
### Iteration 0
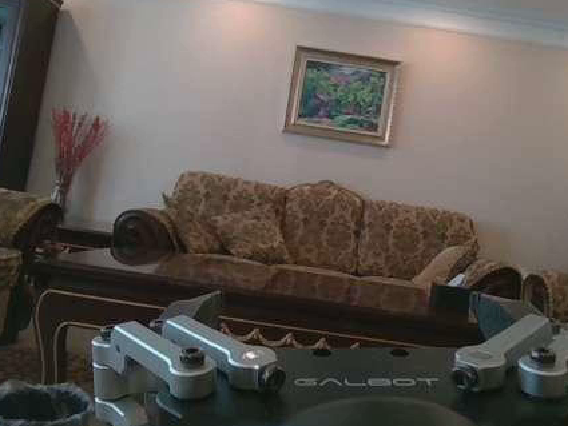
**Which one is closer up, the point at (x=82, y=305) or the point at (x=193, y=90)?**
the point at (x=82, y=305)


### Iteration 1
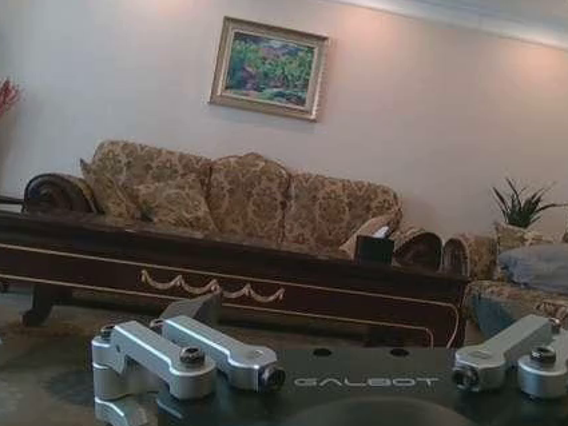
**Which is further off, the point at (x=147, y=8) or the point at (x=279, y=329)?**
the point at (x=147, y=8)

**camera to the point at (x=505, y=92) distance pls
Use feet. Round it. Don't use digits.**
twelve feet

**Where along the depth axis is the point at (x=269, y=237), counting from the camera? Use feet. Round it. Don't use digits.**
eleven feet

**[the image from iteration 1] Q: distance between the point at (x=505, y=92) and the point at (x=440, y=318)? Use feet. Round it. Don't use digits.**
nine feet

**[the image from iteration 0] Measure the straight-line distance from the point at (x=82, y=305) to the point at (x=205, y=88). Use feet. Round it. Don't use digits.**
eight feet

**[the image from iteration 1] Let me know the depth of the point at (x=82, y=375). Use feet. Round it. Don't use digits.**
six feet

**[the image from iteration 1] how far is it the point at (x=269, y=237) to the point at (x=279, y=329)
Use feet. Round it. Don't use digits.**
two feet

